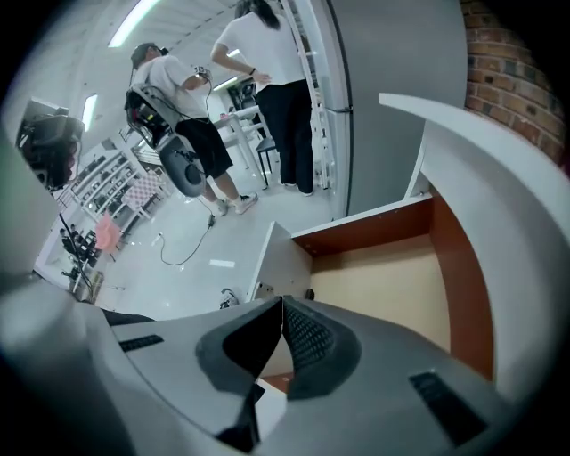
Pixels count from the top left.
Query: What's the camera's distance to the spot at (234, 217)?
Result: Depth: 1.25 meters.
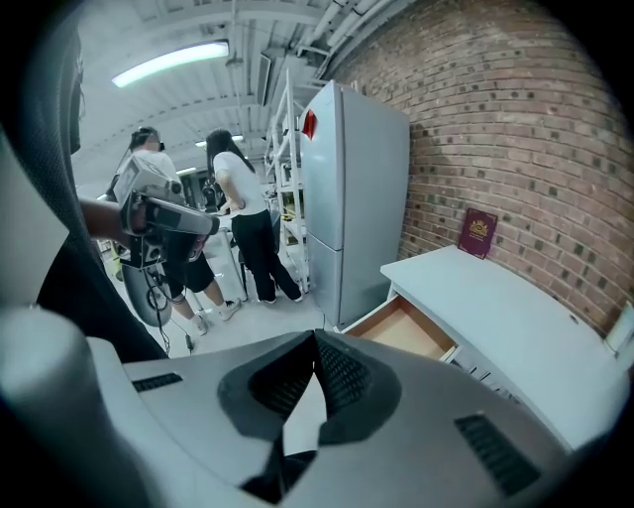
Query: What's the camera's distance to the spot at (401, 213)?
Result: Depth: 0.88 meters.
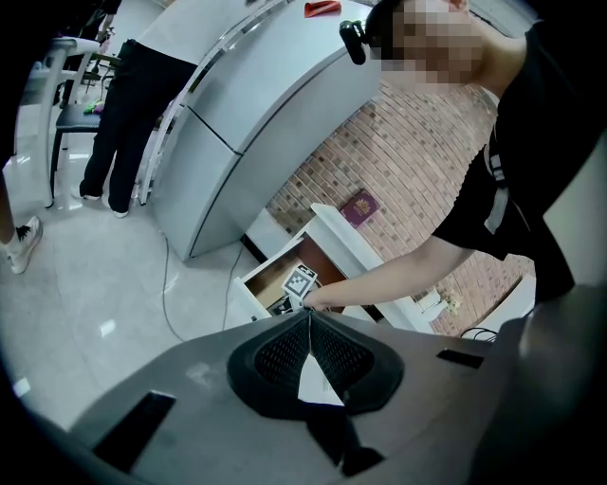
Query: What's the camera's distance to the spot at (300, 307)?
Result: Depth: 0.36 meters.
